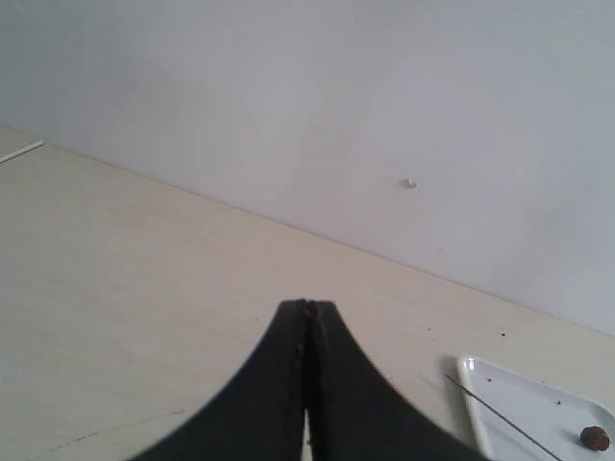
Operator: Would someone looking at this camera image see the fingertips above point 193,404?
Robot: yes
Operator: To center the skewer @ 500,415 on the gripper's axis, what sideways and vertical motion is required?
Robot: right 0.192 meters and down 0.288 meters
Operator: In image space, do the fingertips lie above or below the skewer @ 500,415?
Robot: above
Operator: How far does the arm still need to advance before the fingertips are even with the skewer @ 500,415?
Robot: approx. 0.273 meters
